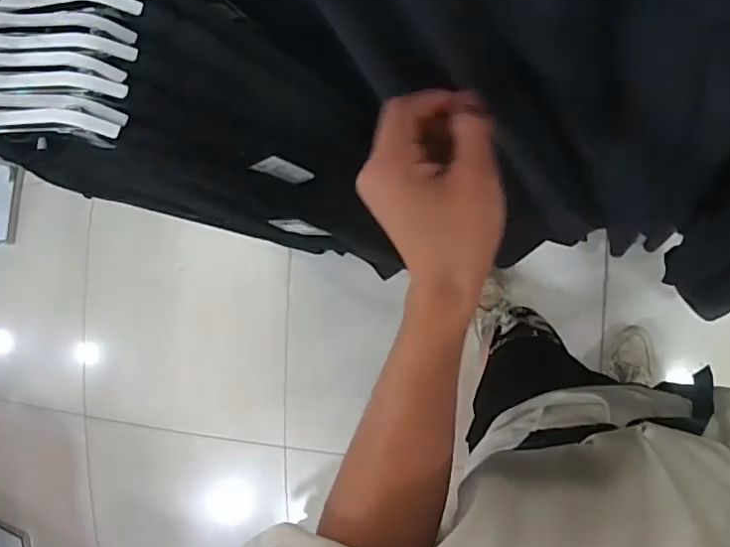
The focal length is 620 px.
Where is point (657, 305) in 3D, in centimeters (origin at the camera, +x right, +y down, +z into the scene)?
(68.2, 6.6, 132.7)

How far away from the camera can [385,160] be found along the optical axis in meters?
0.321

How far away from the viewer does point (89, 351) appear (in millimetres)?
1850

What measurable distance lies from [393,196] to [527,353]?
50.2 centimetres

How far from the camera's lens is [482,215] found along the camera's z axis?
1.073 ft

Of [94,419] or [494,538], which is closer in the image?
[494,538]

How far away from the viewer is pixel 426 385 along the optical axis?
1.162 ft

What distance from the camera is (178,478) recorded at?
1687 mm

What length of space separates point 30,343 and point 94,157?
1.775 meters

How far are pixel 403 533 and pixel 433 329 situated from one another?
136 mm

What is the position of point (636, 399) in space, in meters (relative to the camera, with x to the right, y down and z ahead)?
(0.224, 0.103, 0.466)

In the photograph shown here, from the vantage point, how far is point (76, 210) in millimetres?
1927

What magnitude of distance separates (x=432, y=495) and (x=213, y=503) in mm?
1458

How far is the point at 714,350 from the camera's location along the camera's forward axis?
1296 mm

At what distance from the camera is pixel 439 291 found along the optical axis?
34.2cm

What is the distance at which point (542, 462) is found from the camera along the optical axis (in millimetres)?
385

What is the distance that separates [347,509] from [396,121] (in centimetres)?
24.0

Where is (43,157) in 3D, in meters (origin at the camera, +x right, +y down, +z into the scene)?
(-0.352, -0.132, 0.594)

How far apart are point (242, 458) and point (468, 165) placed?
1491 millimetres
